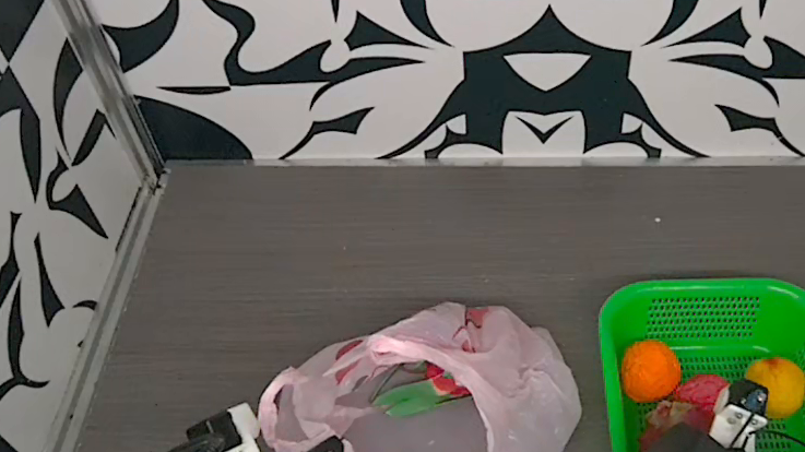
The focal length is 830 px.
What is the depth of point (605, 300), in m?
0.966
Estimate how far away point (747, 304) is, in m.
0.996
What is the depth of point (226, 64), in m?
1.158
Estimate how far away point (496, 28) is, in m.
1.114
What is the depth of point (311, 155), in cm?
127.1
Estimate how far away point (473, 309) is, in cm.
96.1
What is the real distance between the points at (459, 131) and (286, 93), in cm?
25.6
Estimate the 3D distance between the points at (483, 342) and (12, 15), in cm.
69.7
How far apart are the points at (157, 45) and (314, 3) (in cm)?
23.0
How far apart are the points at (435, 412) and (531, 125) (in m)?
0.488
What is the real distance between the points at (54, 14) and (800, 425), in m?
1.046
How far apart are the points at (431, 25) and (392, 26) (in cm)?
5.3
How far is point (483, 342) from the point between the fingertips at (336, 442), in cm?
18.3
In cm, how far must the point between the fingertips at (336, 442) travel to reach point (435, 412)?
20.3
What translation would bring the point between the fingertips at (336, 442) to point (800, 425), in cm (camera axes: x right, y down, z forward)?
49.8, 2.2, 18.2
